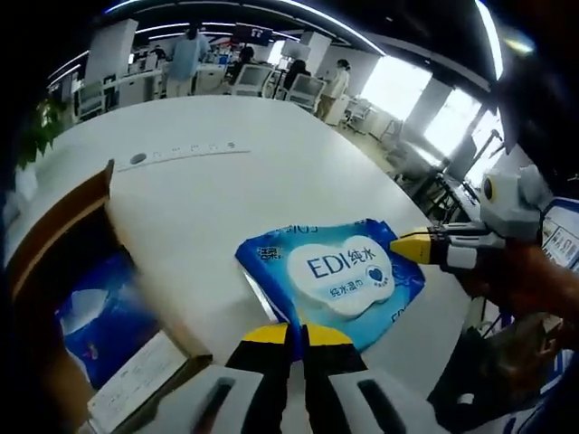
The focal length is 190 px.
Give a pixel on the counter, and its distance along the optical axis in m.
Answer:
[226,194], 0.274 m

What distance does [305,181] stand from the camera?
0.36 meters

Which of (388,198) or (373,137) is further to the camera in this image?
(373,137)

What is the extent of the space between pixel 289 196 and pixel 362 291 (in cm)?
22.2

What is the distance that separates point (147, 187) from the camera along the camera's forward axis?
0.23 metres

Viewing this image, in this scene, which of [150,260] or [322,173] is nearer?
[150,260]

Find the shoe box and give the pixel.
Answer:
[68, 298]

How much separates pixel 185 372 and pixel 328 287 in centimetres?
12.1

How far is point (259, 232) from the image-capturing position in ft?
0.82

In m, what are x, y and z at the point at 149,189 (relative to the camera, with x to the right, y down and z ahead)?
(-0.236, -0.074, 0.228)

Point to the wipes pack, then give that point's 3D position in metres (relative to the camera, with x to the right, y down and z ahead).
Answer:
(339, 271), at (0.032, 0.028, 0.144)

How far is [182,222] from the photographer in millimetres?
218

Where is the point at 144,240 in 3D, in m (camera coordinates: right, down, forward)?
(-0.193, 0.005, 0.181)

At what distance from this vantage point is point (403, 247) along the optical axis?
6.81 inches

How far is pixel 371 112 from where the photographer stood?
3.21 meters

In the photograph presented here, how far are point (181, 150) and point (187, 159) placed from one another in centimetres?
4.5

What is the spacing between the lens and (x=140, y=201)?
0.689 ft

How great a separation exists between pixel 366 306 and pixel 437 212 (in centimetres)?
198.4

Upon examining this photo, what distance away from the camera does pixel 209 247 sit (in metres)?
0.21

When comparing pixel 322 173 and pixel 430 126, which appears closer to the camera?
pixel 322 173
